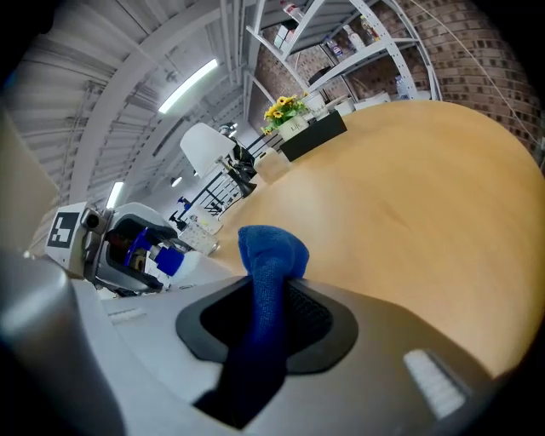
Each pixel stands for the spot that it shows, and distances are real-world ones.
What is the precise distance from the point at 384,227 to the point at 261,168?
466 mm

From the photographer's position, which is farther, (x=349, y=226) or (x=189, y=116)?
(x=189, y=116)

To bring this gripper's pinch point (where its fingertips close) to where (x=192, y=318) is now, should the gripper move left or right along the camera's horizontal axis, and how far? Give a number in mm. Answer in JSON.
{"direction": "left", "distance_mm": 27}

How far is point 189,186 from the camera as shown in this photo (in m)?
4.307

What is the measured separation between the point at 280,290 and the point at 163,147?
14.660 ft

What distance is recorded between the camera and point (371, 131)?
260 mm

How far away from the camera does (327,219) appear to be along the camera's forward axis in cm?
18.5

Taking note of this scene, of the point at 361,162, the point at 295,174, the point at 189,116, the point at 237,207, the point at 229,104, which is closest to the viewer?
the point at 361,162

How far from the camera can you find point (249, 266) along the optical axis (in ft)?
0.343

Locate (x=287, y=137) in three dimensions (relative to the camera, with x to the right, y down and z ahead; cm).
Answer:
(7.4, -32.1, 49.3)

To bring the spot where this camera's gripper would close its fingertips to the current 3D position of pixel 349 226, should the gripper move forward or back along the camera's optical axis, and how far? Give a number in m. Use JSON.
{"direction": "forward", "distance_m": 0.045}

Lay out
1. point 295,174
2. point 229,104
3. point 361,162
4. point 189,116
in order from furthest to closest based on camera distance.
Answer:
point 229,104 → point 189,116 → point 295,174 → point 361,162

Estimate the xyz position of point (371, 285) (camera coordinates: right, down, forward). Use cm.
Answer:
(9.5, 6.7, 9.2)

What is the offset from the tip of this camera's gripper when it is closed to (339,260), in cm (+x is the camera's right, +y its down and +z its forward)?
(8.7, 0.0, 2.6)

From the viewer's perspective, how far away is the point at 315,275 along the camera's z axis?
139 mm

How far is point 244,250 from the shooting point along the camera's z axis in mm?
108

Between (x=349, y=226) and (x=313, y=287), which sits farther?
(x=349, y=226)

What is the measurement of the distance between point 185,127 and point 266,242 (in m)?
4.371

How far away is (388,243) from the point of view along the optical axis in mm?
103

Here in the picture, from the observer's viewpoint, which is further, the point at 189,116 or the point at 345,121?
the point at 189,116

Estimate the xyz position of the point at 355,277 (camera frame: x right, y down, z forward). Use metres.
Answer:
(0.086, 0.064, 0.108)

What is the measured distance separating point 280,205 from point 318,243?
158 millimetres

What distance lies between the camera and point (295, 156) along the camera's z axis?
1.574 feet

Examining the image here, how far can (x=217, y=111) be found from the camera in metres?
3.304

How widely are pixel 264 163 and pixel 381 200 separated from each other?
43.8 cm

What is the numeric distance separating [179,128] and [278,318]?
14.085 feet

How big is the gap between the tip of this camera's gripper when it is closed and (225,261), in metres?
0.229
